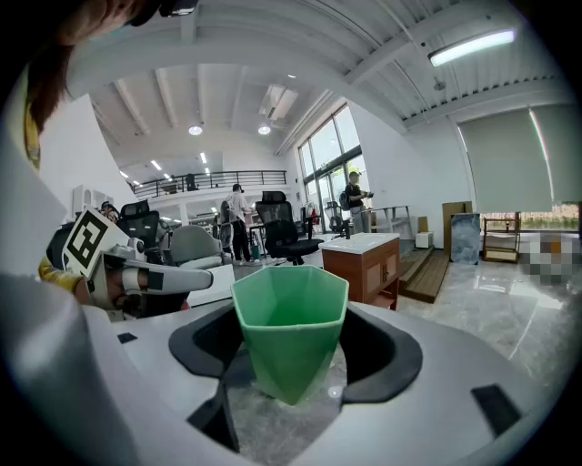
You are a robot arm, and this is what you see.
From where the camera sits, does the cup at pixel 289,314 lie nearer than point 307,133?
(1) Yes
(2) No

(1)

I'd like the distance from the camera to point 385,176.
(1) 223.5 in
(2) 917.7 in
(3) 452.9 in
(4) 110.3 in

(4)

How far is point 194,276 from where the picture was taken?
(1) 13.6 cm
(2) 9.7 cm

(1)

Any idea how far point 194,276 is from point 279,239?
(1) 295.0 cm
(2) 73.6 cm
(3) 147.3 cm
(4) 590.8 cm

(3)

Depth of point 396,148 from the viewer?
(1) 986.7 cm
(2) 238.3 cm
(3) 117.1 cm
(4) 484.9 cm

(2)

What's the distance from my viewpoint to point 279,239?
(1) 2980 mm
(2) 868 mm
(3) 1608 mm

(3)

